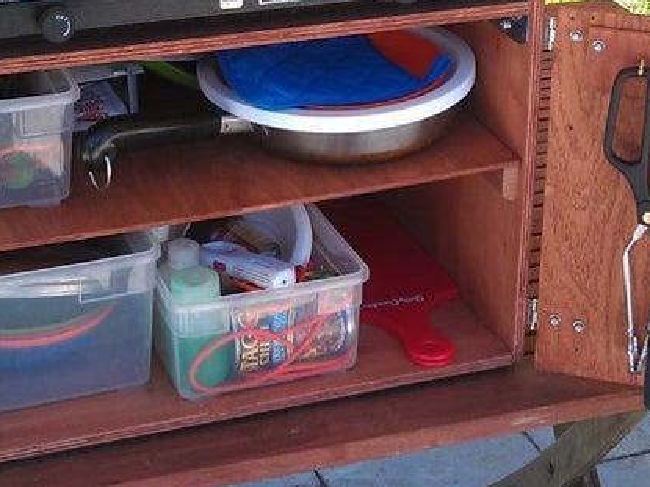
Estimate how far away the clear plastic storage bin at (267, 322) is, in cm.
193.7
